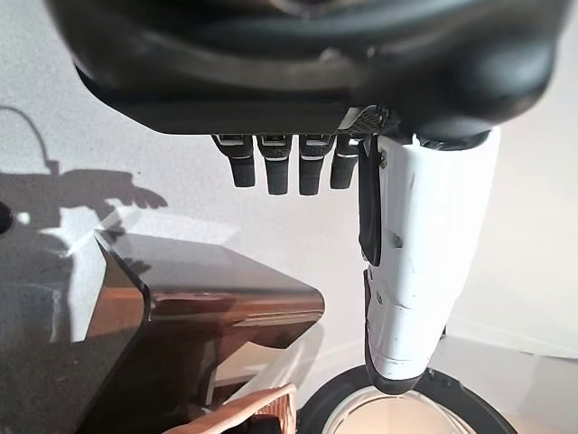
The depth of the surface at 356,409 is 52.3 cm.
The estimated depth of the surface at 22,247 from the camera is 48.3 cm.
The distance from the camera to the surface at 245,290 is 36.6 cm.
